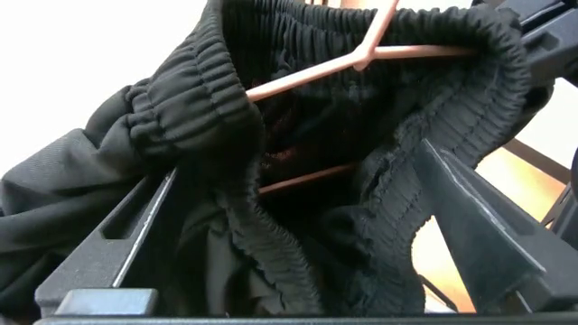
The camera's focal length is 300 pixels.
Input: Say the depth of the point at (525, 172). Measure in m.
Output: I'd estimate 1.35 metres.
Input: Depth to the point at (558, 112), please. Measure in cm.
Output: Looks like 117 centimetres.
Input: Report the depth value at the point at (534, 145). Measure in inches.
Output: Roughly 52 inches from the viewpoint.
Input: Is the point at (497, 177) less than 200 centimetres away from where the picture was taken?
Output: yep
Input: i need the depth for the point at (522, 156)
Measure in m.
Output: Depth: 1.37 metres.
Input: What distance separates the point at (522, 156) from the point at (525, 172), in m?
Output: About 0.08 metres apart.
